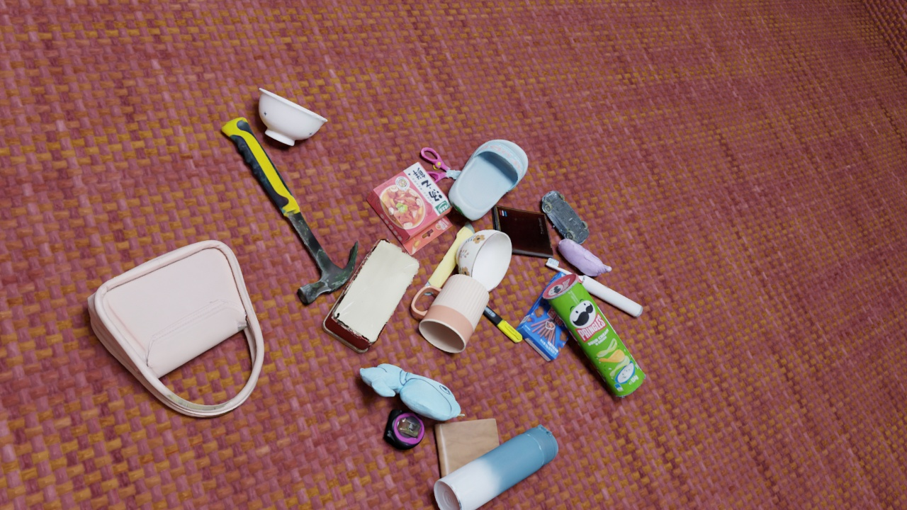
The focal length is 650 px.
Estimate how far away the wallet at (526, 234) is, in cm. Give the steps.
Edge pixels: (493, 228), (548, 228)
Physical size ≈ 10.3 cm
Size in pixels = 548 - 493 = 55 px
Distance = focal length × physical size / size in pixels = 650 × 10.3 / 55 = 121.7 cm
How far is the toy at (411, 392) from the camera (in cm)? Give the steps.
Edge pixels: (359, 371), (462, 415)
Physical size ≈ 17.1 cm
Size in pixels = √((462 - 359)² + (415 - 371)²) = 112 px
Distance = focal length × physical size / size in pixels = 650 × 17.1 / 112 = 99.2 cm
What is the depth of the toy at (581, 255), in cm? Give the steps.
Edge pixels: (559, 241), (602, 274)
Physical size ≈ 10.4 cm
Size in pixels = √((602 - 559)² + (274 - 241)²) = 54 px
Distance = focal length × physical size / size in pixels = 650 × 10.4 / 54 = 125.2 cm
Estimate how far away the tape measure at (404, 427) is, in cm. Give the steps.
Edge pixels: (384, 431), (424, 431)
Physical size ≈ 6.2 cm
Size in pixels = 424 - 384 = 40 px
Distance = focal length × physical size / size in pixels = 650 × 6.2 / 40 = 100.8 cm
